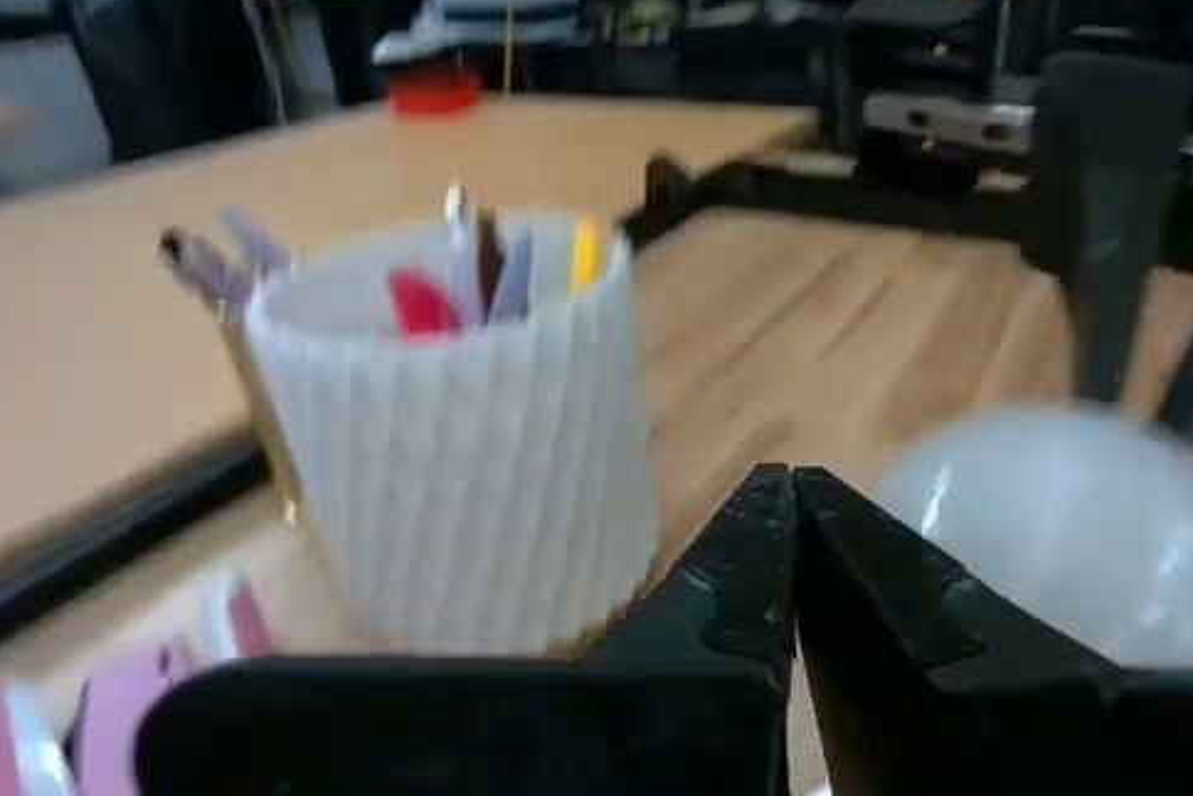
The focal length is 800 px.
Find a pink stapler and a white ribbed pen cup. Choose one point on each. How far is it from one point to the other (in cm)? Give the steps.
Pink stapler: at (8, 757), depth ≈ 21.0 cm
White ribbed pen cup: at (464, 437), depth ≈ 21.9 cm
Gap in the image plane ≈ 14.6 cm
Depth gap = 21.9 - 21.0 = 0.9 cm
Distance = √(gap in the image plane² + depth gap²) = √(14.6² + 0.9²) = 14.6 cm
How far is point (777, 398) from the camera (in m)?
0.408
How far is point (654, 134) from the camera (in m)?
0.990
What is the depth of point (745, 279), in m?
0.552
